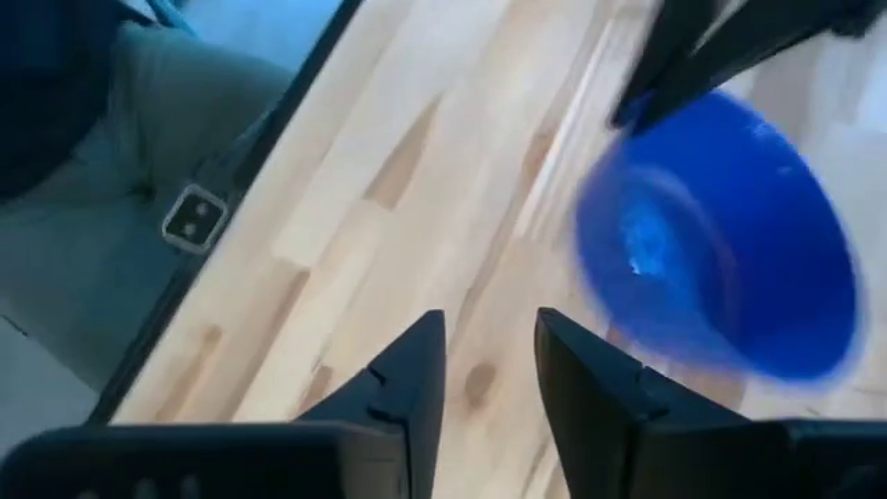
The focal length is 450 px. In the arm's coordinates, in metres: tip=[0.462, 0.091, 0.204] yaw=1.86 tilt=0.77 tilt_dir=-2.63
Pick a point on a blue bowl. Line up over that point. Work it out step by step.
Blue bowl: at (715, 261)
Where the gripper would land: (532, 394)
Offset right in the image ≈ 0.086 m
Offset up in the image ≈ 0.045 m
Image right, in the arm's axes = (cos(yaw), sin(yaw)) = (cos(1.86), sin(1.86)) = (-0.285, 0.958)
Image up, in the arm's axes = (-sin(yaw), cos(yaw)) = (-0.958, -0.285)
Move = offset right · image right + offset up · image up = 0.086 · (-0.285, 0.958) + 0.045 · (-0.958, -0.285) = (-0.068, 0.070) m
Goal = tip + move = (0.462, 0.091) + (-0.068, 0.070) = (0.394, 0.161) m
Distance to move = √((-0.068)² + 0.070²) = 0.098 m
Lined up already (within 0.02 m)? 0.098 ≥ 0.02, so no
